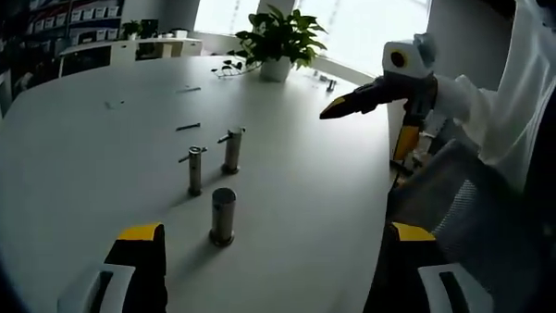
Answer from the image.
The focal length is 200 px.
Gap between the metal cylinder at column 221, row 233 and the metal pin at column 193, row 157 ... 6 cm
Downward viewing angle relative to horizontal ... 32 deg
